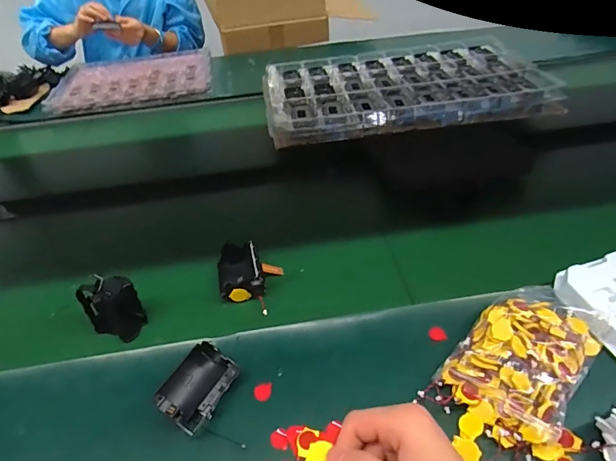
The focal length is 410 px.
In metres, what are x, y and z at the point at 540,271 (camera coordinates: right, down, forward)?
(0.276, 0.049, 0.492)

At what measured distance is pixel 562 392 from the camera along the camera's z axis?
367 millimetres

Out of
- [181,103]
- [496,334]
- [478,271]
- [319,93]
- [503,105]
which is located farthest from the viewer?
[181,103]

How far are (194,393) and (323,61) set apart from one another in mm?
743

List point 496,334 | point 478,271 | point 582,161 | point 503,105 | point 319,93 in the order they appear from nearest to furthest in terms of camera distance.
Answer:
point 496,334 → point 478,271 → point 582,161 → point 503,105 → point 319,93

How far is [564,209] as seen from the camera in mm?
575

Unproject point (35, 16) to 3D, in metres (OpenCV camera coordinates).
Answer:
(-0.748, -0.589, 1.140)

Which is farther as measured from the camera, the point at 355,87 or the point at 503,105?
the point at 355,87

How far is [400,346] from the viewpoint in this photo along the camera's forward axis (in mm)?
422

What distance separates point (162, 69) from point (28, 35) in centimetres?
43.1

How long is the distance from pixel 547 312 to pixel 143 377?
407mm

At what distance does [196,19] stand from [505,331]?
1278 millimetres

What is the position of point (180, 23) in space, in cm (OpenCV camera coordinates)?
(-39.0, -63.3, 126.6)

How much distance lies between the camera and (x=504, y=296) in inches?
17.28

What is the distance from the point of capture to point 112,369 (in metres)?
0.41

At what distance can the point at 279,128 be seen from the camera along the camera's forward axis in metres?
0.69

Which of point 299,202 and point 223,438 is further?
point 299,202

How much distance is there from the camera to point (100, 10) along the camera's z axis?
1066 millimetres

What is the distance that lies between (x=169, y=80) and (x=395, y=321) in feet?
2.76

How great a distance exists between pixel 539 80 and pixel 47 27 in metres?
1.22

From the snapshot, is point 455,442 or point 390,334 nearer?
point 455,442

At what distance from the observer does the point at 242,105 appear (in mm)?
942

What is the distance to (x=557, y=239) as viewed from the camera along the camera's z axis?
1.741 feet
